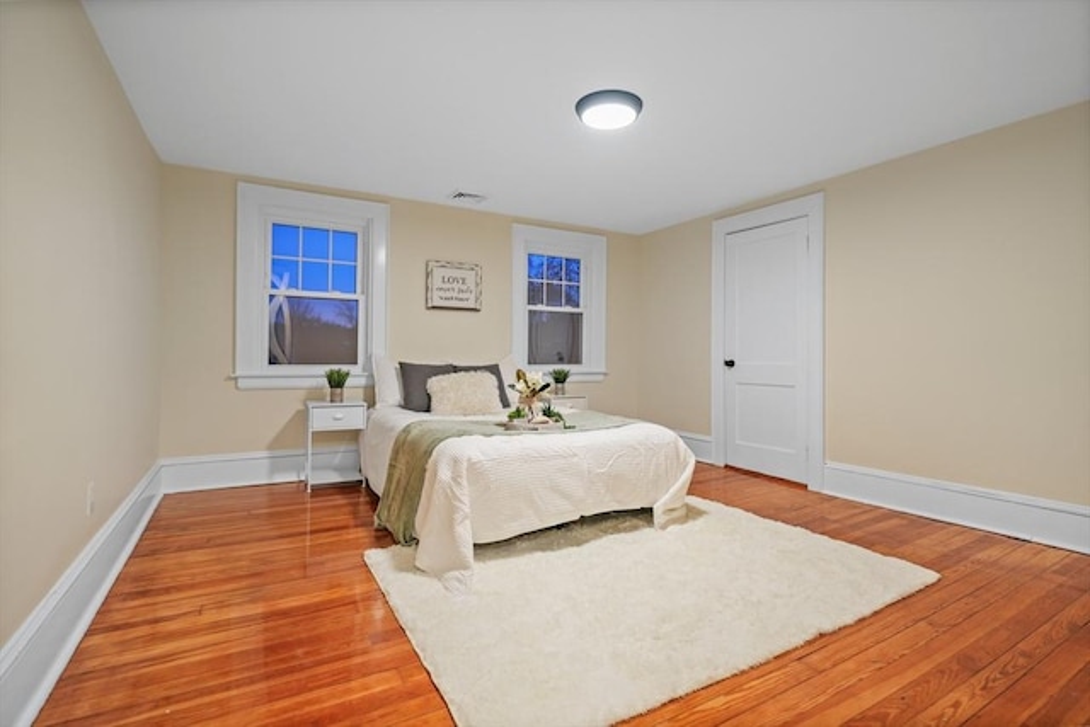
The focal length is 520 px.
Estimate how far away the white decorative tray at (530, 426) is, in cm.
297.8
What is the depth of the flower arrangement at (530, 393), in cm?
307.2
